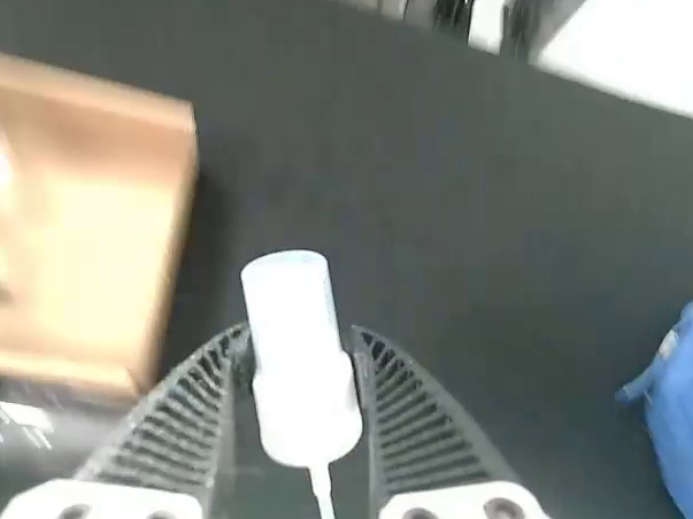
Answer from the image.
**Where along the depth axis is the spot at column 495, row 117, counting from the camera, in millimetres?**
397 mm

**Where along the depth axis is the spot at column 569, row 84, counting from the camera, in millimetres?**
419 mm

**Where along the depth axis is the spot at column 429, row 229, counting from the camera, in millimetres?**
360 mm

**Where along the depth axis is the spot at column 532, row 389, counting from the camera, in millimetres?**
339 mm

